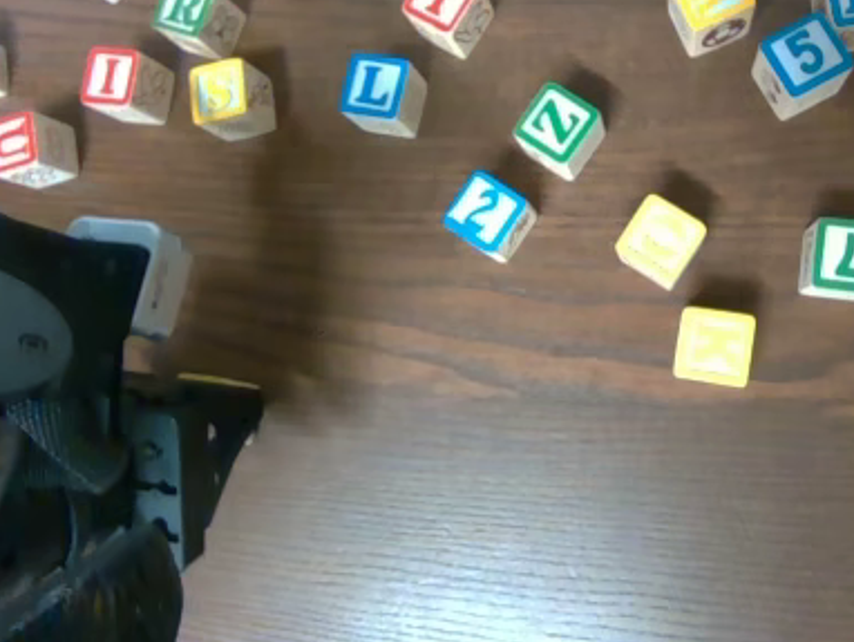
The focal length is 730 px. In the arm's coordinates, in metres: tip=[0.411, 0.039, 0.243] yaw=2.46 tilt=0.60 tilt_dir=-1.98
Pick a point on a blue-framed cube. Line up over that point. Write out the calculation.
Blue-framed cube: pixel (383, 88)
Where the gripper would land: (615, 447)
Offset right in the picture ≈ -0.106 m
Offset up in the picture ≈ 0.167 m
Picture right, in the arm's axes = (cos(yaw), sin(yaw)) = (cos(2.46), sin(2.46)) = (-0.777, 0.630)
Picture up, in the arm's axes = (-sin(yaw), cos(yaw)) = (-0.630, -0.777)
Move = offset right × picture right + offset up × picture up = -0.106 × (-0.777, 0.630) + 0.167 × (-0.630, -0.777) = (-0.023, -0.197) m
Target = tip + move = (0.411, 0.039) + (-0.023, -0.197) = (0.388, -0.158) m
Distance to move = √((-0.023)² + (-0.197)²) = 0.198 m
Lined up before the move (within 0.02 m)? 0.198 ≥ 0.02, so no
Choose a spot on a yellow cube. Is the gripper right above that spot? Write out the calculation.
Yellow cube: pixel (712, 352)
Where the gripper would land: (615, 447)
Offset right in the picture ≈ 0.042 m
Offset up in the picture ≈ 0.042 m
Picture right, in the arm's axes = (cos(yaw), sin(yaw)) = (cos(2.46), sin(2.46)) = (-0.777, 0.630)
Picture up, in the arm's axes = (-sin(yaw), cos(yaw)) = (-0.630, -0.777)
Move = offset right × picture right + offset up × picture up = 0.042 × (-0.777, 0.630) + 0.042 × (-0.630, -0.777) = (-0.059, -0.006) m
Target = tip + move = (0.411, 0.039) + (-0.059, -0.006) = (0.352, 0.033) m
Distance to move = √((-0.059)² + (-0.006)²) = 0.059 m
Lined up (within 0.02 m)? 0.059 ≥ 0.02, so no
